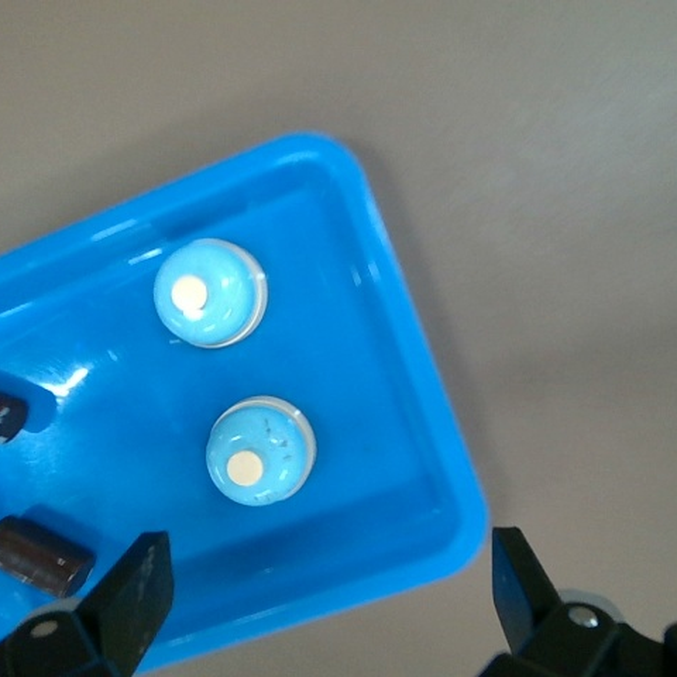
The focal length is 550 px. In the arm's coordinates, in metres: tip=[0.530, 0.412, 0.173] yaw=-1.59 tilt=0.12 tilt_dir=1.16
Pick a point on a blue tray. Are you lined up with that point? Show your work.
Blue tray: pixel (51, 323)
Where the gripper would land: (377, 417)
Gap right in the image ≈ -0.207 m
Gap up in the image ≈ 0.060 m
Image right, in the arm's axes = (cos(yaw), sin(yaw)) = (cos(-1.59), sin(-1.59)) = (-0.019, -1.000)
Image up, in the arm's axes = (-sin(yaw), cos(yaw)) = (1.000, -0.019)
Move = gap right · image right + gap up · image up = -0.207 · (-0.019, -1.000) + 0.060 · (1.000, -0.019) = (0.064, 0.206) m
New position = tip + move = (0.530, 0.412) + (0.064, 0.206) = (0.594, 0.618) m
Distance to move = √(0.064² + 0.206²) = 0.216 m
Lined up (within 0.02 m)? 0.216 ≥ 0.02, so no
